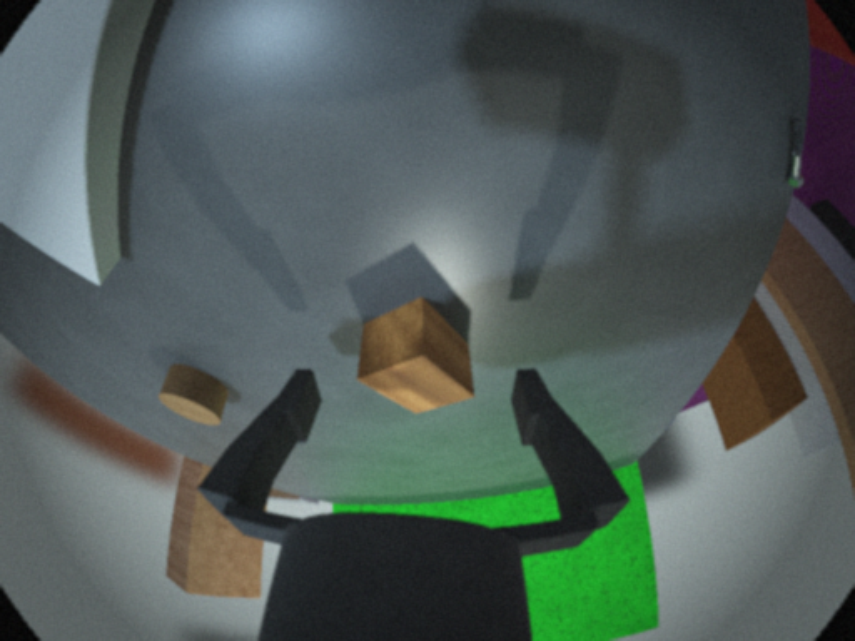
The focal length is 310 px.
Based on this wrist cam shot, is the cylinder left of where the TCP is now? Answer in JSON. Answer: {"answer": true}
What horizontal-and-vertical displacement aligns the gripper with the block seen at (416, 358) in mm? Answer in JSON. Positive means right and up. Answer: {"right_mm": 2, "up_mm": 25}
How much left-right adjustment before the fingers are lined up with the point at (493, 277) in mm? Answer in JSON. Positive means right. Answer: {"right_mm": 34}
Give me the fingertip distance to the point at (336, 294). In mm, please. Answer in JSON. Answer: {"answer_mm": 55}
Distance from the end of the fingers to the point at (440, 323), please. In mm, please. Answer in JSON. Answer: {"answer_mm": 33}
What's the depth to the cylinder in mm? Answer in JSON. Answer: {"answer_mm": 180}
